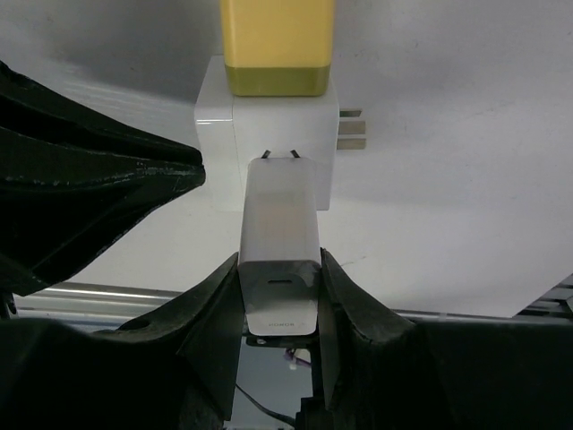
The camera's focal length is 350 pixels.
The depth of the desk seen at (448, 224) minus the depth of the white socket cube seen at (219, 134) comes out to 0.134 m.
The z-distance from the camera to pixel (200, 235) is 0.269 m.
The yellow plug seen at (277, 40) is at a depth of 0.112 m.
Of pixel (254, 147) and the white plug seen at (280, 243), nearest the camera position is the white plug seen at (280, 243).
In camera coordinates, pixel (296, 19) has a depth of 0.107 m.
Relative to the camera, pixel (466, 67) sits at a depth of 0.177 m.
The distance between the camera and pixel (163, 98) comes out to 0.183 m.
